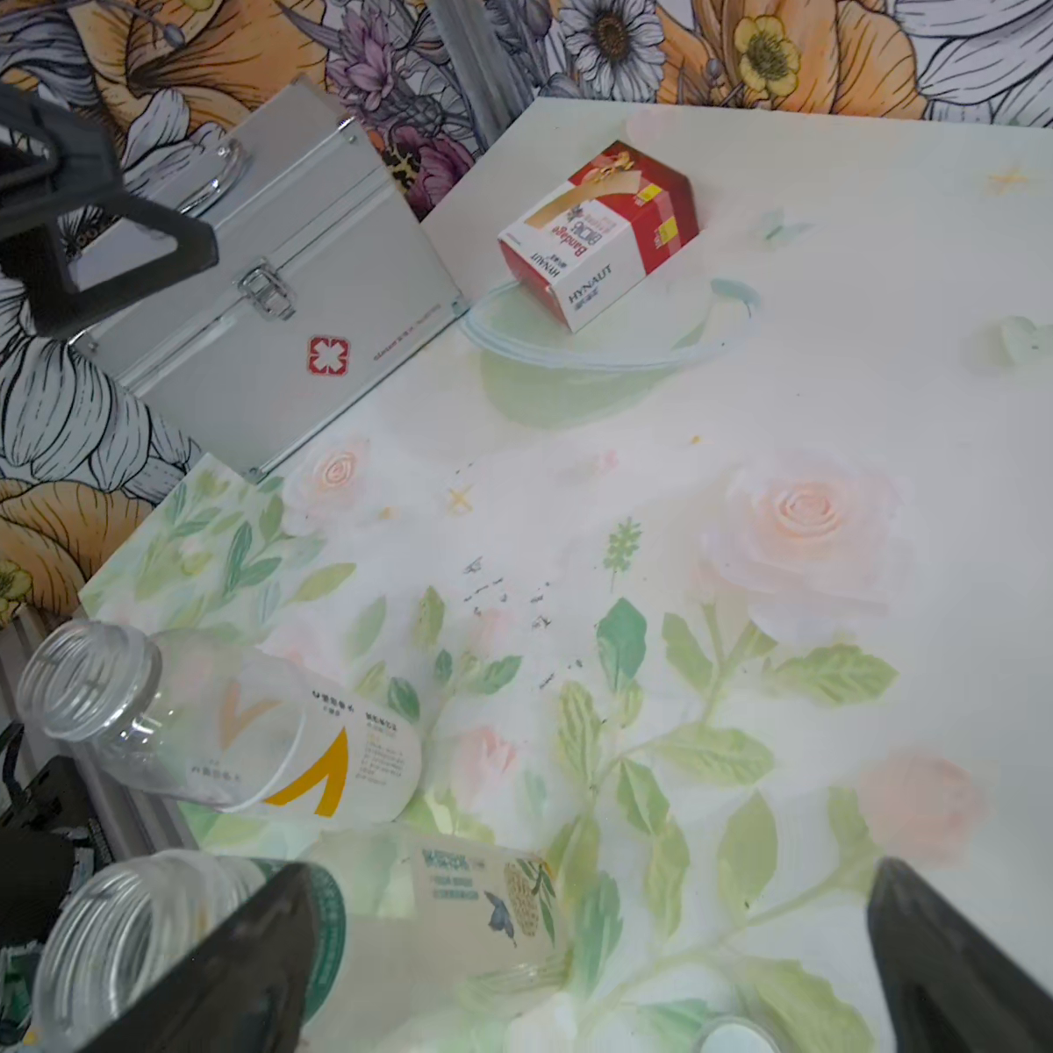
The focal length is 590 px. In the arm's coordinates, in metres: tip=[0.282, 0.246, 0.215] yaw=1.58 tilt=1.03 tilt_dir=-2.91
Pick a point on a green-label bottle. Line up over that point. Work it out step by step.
Green-label bottle: at (455, 913)
Where the gripper would land: (752, 908)
Error right in the picture ≈ -0.089 m
Error up in the picture ≈ -0.002 m
Picture right, in the arm's axes = (cos(yaw), sin(yaw)) = (cos(1.58), sin(1.58)) = (-0.009, 1.000)
Picture up, in the arm's axes = (-sin(yaw), cos(yaw)) = (-1.000, -0.009)
Move = error right × picture right + error up × picture up = -0.089 × (-0.009, 1.000) + (-0.002) × (-1.000, -0.009) = (0.003, -0.089) m
Goal = tip + move = (0.282, 0.246) + (0.003, -0.089) = (0.285, 0.157) m
Length of the move = √(0.003² + (-0.089)²) = 0.089 m
Lined up before moving (within 0.02 m)? 0.089 ≥ 0.02, so no
